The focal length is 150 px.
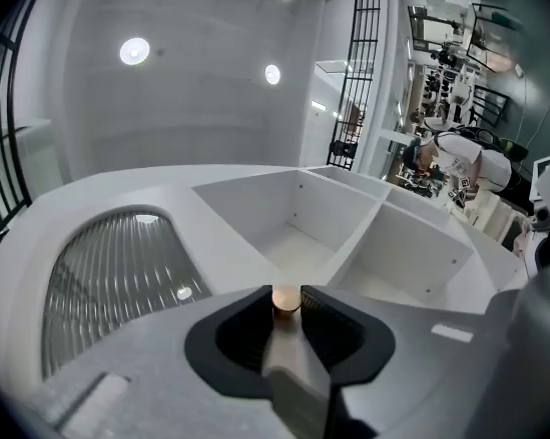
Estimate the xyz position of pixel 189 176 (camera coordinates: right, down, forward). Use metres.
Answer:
(-0.711, -0.351, 1.157)

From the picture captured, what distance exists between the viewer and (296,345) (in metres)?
0.100

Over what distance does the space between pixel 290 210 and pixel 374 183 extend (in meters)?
0.411

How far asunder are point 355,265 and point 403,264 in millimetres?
159

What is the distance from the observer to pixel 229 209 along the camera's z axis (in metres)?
0.414

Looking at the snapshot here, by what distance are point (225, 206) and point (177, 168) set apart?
1.359 m

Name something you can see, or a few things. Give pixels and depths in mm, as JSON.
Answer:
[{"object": "knob", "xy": [286, 301], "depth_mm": 107}]

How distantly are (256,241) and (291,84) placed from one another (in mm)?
5864

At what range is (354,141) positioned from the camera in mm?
3974

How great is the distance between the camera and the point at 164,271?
0.402 ft

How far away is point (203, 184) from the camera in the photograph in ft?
1.087

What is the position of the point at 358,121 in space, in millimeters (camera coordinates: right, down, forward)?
(2422, -2931, 3591)

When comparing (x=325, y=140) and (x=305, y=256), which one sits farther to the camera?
(x=325, y=140)

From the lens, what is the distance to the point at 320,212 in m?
0.534

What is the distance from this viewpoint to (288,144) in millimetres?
5259

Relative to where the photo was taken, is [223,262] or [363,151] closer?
[223,262]

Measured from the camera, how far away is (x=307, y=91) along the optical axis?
420.7 centimetres

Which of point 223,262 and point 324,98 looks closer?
point 223,262
